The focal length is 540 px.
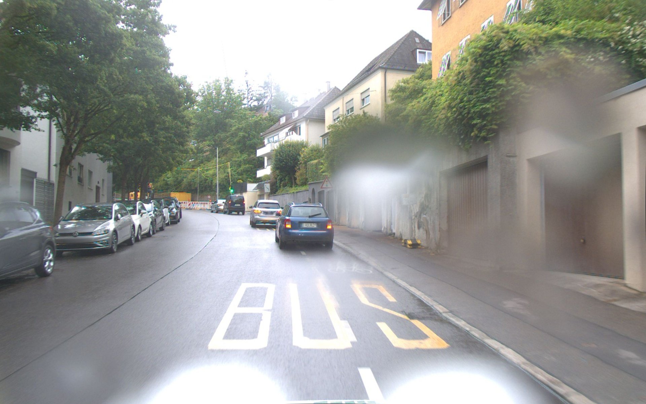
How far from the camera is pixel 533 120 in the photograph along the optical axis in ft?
38.1

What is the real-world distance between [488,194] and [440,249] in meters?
3.10

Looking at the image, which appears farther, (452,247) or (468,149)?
(452,247)

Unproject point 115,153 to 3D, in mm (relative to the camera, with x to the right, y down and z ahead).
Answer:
(-11632, -2351, 29708)

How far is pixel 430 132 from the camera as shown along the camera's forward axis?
15133mm

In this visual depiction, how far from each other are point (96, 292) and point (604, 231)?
8.75 metres

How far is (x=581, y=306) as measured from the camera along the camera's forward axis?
7433mm

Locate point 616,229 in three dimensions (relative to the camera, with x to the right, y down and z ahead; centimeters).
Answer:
(478, 49, 902)

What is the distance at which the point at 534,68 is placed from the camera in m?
11.4

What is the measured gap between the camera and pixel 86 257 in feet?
50.3

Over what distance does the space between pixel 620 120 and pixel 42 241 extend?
10.8 meters

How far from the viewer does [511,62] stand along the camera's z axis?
37.0 ft

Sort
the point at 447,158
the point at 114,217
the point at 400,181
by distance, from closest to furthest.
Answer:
1. the point at 447,158
2. the point at 114,217
3. the point at 400,181

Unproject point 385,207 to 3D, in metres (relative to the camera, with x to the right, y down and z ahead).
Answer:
(2.38, 0.34, 22.58)

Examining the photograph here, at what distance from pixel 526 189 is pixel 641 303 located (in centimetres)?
446

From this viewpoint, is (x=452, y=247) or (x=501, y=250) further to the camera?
(x=452, y=247)

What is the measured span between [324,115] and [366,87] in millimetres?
19933

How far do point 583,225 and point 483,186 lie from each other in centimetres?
352

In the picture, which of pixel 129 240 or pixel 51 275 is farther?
pixel 129 240

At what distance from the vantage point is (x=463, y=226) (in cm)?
1463

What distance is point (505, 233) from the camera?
11.7 meters

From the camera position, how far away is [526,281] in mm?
9737

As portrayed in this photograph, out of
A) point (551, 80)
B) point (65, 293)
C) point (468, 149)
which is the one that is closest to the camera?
point (65, 293)
